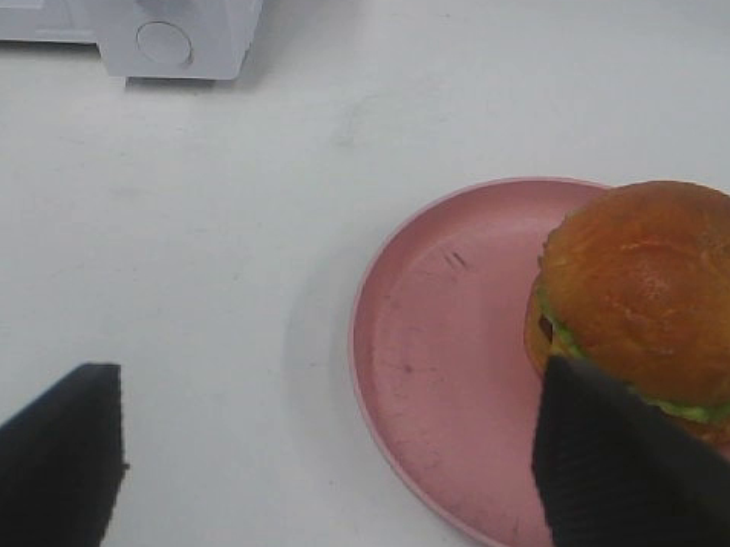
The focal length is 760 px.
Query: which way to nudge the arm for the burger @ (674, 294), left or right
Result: Should be right.
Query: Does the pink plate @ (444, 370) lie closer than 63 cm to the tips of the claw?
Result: Yep
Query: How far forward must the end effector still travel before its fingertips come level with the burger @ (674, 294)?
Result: The burger @ (674, 294) is 6.5 in ahead.
